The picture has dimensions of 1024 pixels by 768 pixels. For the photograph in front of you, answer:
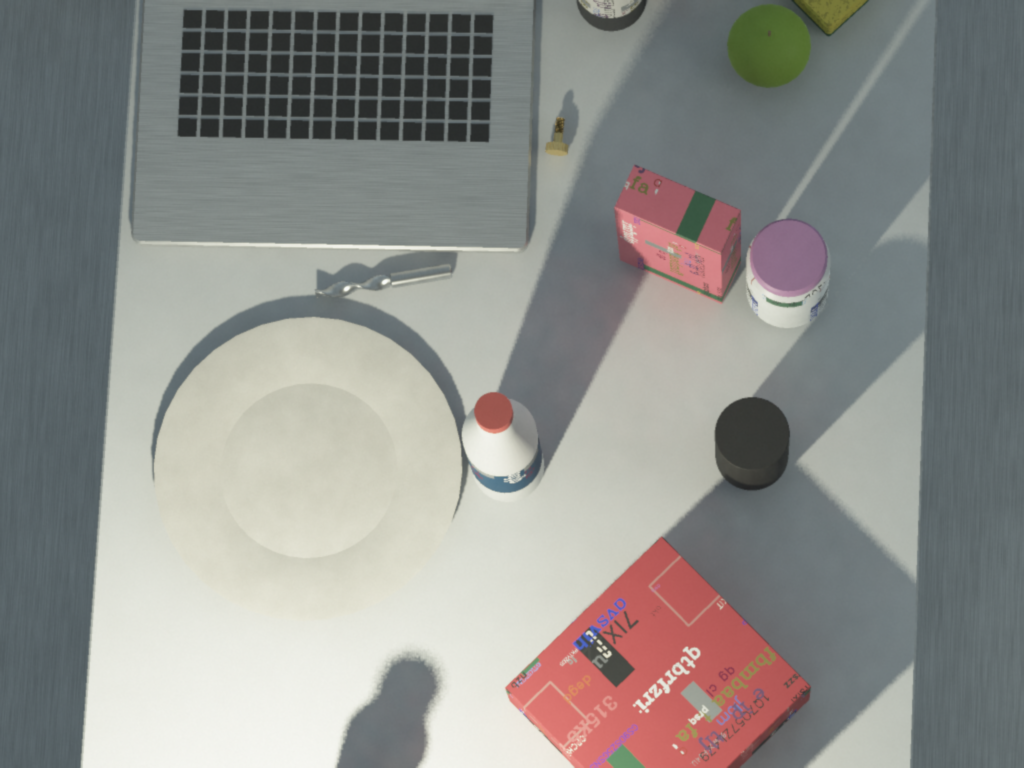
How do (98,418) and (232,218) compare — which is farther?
(98,418)

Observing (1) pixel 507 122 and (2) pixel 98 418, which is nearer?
(1) pixel 507 122

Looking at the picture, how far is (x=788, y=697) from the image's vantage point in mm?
3595

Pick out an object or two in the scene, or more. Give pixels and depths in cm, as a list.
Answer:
- bottle (503, 448): 355.7 cm
- box (658, 676): 360.4 cm

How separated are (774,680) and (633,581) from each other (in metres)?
0.139

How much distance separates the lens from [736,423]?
11.918ft

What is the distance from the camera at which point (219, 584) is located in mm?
3704

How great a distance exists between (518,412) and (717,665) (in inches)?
10.27

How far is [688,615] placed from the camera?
11.852ft

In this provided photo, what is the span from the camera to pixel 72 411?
4.699 metres

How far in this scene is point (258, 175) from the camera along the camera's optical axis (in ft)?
12.388

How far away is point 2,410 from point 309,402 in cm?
102.9

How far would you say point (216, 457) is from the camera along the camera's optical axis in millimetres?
3735

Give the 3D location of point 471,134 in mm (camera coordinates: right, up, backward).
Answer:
(-34, 209, -3773)

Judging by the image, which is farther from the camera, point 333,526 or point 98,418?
point 98,418

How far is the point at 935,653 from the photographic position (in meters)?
4.602

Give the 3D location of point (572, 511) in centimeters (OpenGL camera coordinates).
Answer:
(5.0, -10.5, -371.6)

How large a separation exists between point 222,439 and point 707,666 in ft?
1.499
